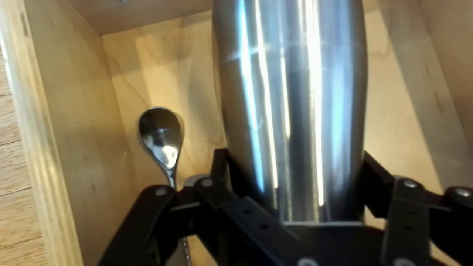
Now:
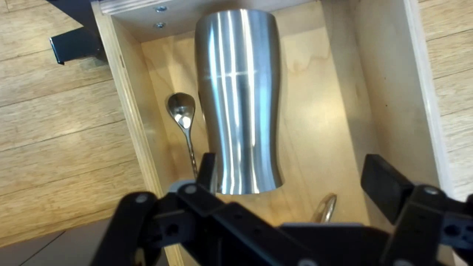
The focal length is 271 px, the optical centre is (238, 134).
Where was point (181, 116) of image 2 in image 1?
[159, 145]
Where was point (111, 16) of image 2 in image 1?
out of view
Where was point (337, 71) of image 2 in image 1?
[404, 73]
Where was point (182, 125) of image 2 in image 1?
[161, 158]
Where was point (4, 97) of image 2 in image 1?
out of view
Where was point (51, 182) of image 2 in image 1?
[23, 241]
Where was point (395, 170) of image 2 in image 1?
on the gripper
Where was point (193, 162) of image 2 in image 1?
hidden
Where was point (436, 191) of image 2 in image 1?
on the gripper
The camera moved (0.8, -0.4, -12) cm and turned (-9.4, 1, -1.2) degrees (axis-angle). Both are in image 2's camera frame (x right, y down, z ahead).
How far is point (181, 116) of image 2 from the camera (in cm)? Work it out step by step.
Same point in image 1: (159, 145)
Lens distortion: small
Without the rotation = (159, 145) rotated by (9.4, -1, 1.2) degrees = (153, 99)
Shift in x = 153 − 181 = -28 px
Pixels from centre = 153 − 238 = -85 px
Depth = (focal length × move right − pixels from centre × move ahead) ÷ shift = (271 × 0.8 − (-85) × (-12)) ÷ (-28) = (216.8 − 1020) ÷ (-28) = -803.2 ÷ (-28) = 28.7 cm
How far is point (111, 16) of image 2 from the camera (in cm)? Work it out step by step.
Same point in image 1: out of view, so can't triangulate
Depth ≈ 21.5 cm
